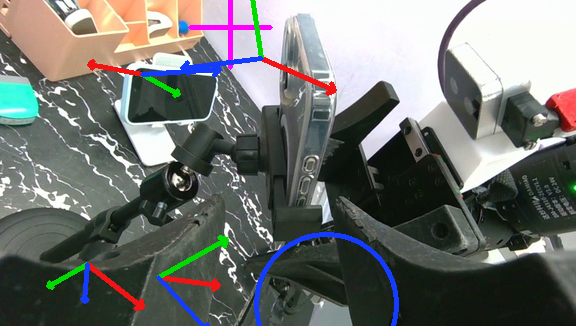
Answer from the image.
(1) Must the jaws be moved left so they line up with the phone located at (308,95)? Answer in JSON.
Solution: {"value": false}
